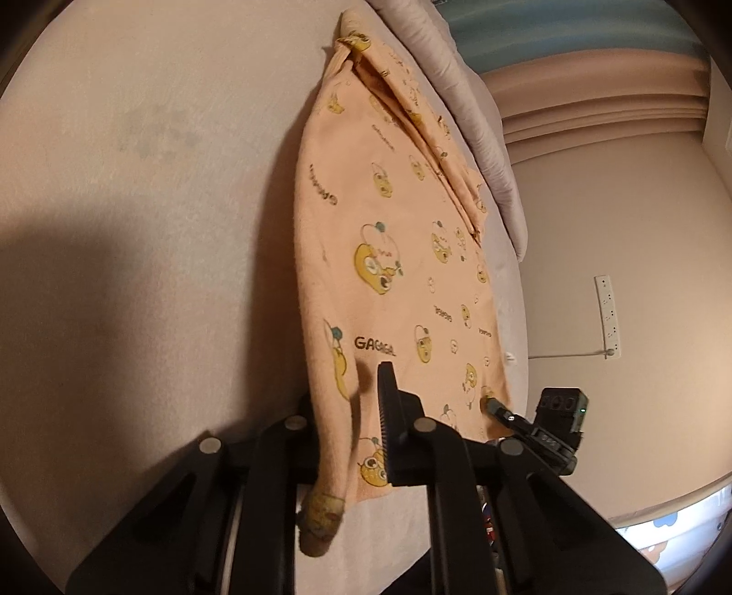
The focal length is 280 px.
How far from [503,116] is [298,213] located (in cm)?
146.9

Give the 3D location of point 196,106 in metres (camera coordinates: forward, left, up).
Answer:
(0.084, 0.072, 0.083)

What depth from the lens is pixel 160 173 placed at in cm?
7.2

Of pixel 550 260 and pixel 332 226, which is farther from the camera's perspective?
pixel 550 260

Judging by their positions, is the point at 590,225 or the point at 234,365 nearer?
the point at 234,365

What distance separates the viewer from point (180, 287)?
3.04 inches

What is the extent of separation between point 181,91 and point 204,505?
0.494 ft

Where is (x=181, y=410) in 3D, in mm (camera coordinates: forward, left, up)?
(70, 57, -36)

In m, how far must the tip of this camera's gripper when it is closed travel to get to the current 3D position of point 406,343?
0.051

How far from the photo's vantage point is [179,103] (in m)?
0.077

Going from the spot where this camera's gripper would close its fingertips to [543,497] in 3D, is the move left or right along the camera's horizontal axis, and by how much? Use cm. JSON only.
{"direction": "right", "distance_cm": 4.8}

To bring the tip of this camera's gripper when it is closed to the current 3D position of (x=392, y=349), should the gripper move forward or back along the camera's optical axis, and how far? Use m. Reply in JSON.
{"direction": "forward", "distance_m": 0.027}

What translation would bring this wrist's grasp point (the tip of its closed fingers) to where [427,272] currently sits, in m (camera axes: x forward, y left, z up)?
(0.082, -0.053, 0.054)

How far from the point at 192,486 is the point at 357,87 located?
10.44 inches

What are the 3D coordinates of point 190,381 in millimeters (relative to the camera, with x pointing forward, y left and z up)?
(74, 55, -27)

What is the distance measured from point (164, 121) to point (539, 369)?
149.4 cm

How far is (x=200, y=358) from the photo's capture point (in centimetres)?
7.9

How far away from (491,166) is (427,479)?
2.317 feet

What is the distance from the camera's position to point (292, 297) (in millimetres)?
112

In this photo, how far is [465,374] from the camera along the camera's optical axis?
241 millimetres

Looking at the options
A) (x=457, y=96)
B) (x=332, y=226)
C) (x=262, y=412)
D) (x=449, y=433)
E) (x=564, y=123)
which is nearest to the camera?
(x=449, y=433)

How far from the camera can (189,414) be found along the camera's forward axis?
0.234 ft

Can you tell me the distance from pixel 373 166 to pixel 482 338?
0.744ft

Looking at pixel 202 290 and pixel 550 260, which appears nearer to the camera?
pixel 202 290

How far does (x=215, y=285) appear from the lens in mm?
88

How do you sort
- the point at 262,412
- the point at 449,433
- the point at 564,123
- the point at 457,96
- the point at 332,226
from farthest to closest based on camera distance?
the point at 564,123, the point at 457,96, the point at 332,226, the point at 262,412, the point at 449,433

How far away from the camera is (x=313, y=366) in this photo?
0.089 meters
